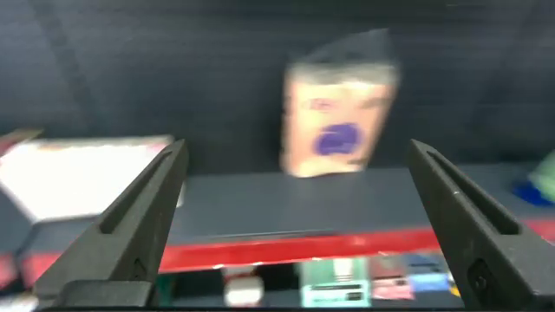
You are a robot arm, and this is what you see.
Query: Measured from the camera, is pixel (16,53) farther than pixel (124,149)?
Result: Yes.
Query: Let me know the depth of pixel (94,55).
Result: 52.5 centimetres.
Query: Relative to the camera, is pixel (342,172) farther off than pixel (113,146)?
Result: Yes.
